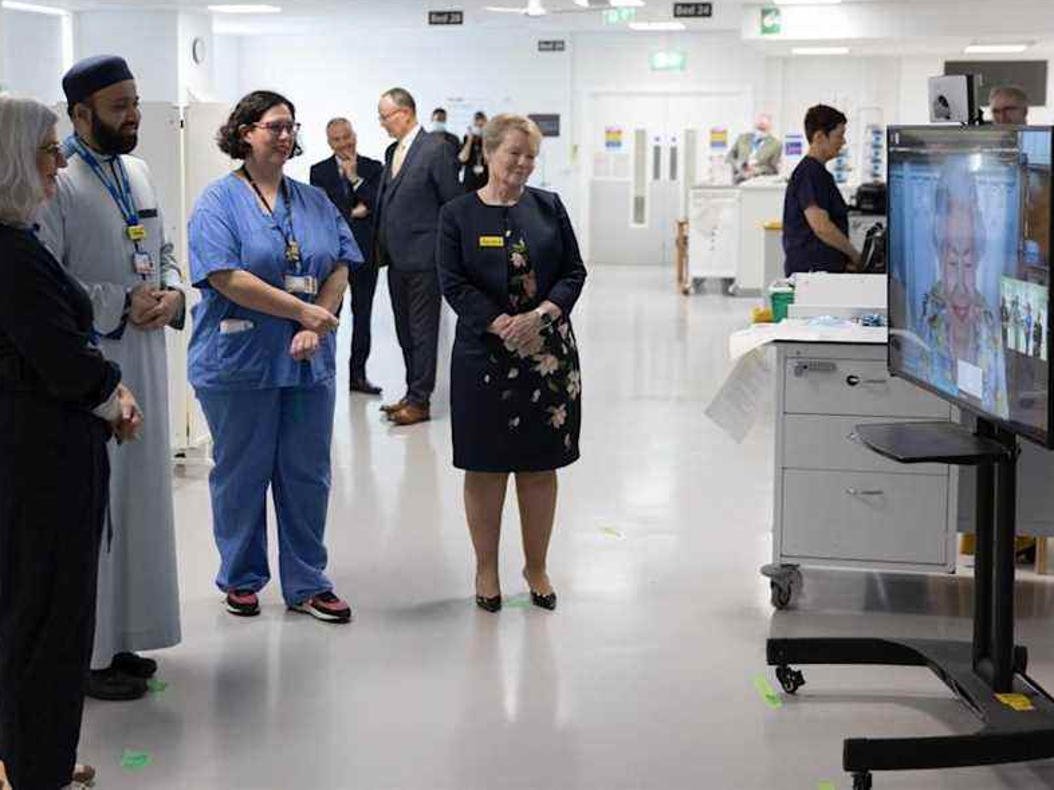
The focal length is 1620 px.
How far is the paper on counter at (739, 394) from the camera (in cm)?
495.3
